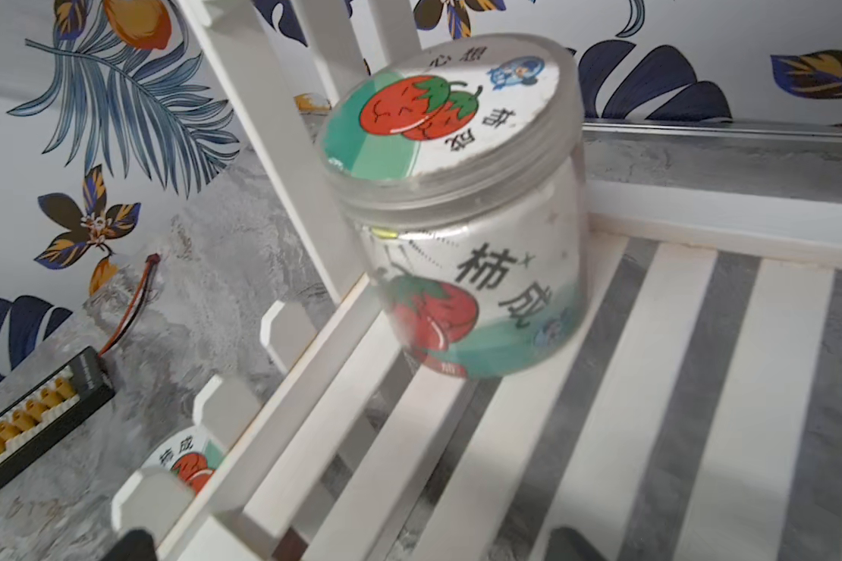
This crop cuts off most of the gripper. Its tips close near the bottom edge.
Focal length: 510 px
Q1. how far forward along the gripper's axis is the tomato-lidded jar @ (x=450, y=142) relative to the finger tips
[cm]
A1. 8 cm

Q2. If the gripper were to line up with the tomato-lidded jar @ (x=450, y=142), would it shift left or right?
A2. right

